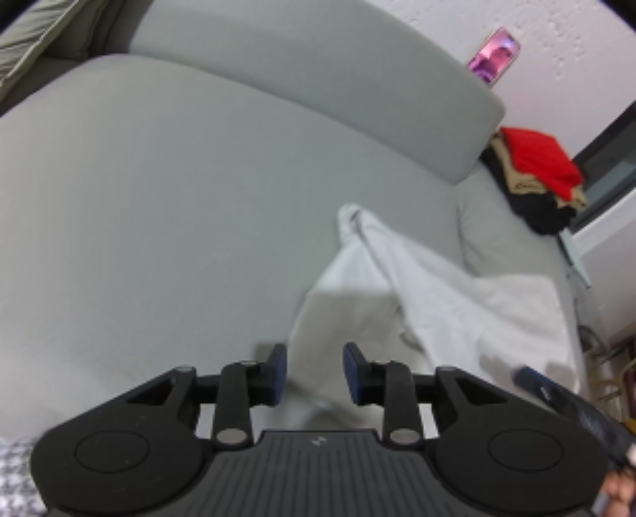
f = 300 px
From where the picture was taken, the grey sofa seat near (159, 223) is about 23 cm away.
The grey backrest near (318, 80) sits 45 cm from the camera.
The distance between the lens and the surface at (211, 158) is 30 cm.
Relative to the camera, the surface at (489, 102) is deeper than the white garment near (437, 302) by 14 cm.
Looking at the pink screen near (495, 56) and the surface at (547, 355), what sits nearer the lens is the surface at (547, 355).
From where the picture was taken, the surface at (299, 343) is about 22 cm away.
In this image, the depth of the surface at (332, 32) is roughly 40 cm.
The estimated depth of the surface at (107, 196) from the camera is 22 cm.
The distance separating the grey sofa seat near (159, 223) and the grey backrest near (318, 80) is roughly 41 cm.
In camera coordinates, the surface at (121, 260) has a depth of 19 cm.
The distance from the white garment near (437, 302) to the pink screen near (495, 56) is 61 cm.
